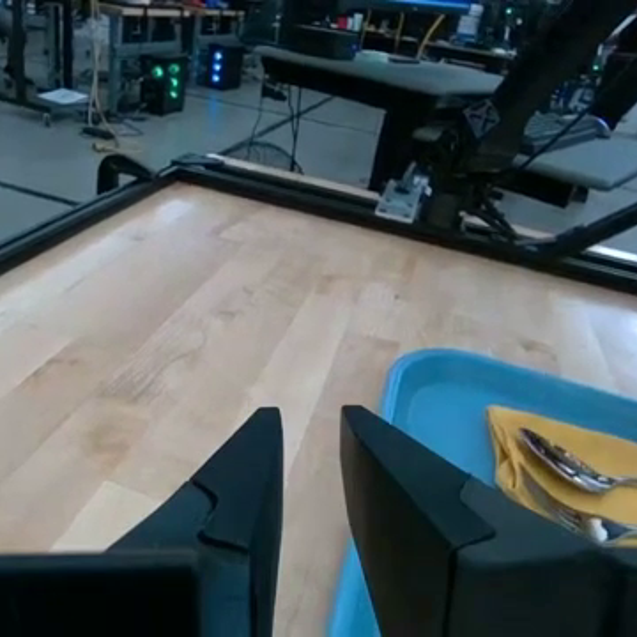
What distance along the pointing axis separates the jaws from the spoon at (575, 471) in inches? Answer: About 8.6in
Determine if the yellow napkin at (630, 505) is positioned left of the end effector. Yes or no? Answer: No
After a 10in push forward along its pointing axis, is the end effector still shy of the yellow napkin at (630, 505)? Yes or no? Answer: No
